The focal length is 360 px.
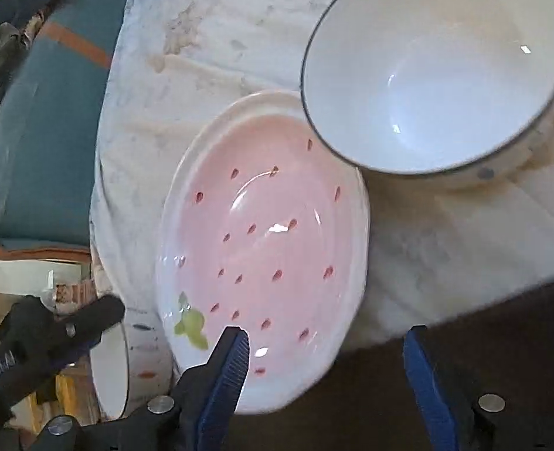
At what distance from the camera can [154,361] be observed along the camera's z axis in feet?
0.903

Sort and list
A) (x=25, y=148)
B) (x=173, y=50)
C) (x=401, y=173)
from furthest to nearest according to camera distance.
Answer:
(x=25, y=148), (x=173, y=50), (x=401, y=173)

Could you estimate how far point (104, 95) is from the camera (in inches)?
23.78

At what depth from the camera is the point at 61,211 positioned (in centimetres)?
46.2

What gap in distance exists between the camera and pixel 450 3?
13.7 cm

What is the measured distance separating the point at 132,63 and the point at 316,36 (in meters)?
0.492

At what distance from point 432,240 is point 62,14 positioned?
0.855 meters

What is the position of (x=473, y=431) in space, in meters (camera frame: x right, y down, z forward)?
(0.037, 0.040, 0.054)

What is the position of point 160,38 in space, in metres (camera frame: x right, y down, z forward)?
(-0.178, -0.272, 0.463)

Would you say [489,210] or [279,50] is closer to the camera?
[489,210]

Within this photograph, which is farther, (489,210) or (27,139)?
(27,139)

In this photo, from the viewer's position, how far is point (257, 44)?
268 millimetres

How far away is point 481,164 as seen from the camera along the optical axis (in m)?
0.094

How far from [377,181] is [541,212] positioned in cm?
8.2

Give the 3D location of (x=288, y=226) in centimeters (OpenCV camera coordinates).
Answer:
(0.7, 0.1, 21.7)

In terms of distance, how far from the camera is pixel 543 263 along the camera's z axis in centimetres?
11.0

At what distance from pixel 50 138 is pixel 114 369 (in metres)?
0.392

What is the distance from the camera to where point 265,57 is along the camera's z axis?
0.844ft

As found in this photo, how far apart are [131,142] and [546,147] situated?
1.413ft

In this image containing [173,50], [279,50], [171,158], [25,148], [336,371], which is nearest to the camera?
[336,371]

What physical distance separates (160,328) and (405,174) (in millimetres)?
263

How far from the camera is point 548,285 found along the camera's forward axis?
0.350 ft

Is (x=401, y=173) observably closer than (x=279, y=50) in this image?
Yes
